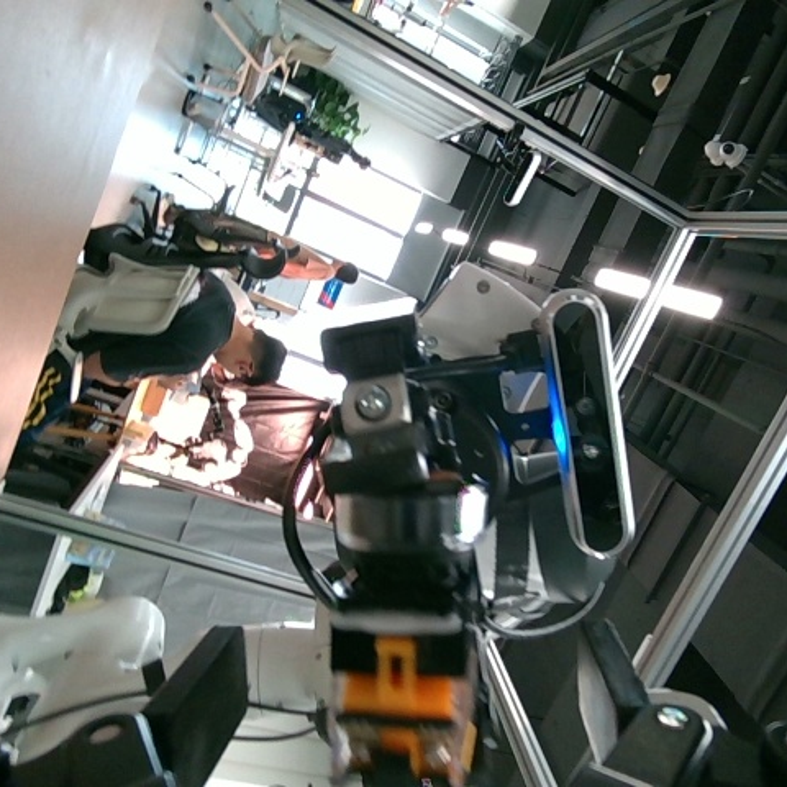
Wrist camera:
What distance is the switch at pixel 402,697 from the camera at? Answer in m. Return JSON.
=> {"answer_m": 0.226}
What is the lateral distance, with direction, from the gripper tips to the switch at pixel 402,697? Answer in m. Return JSON. Use signs: + is right.
=> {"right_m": -0.009}
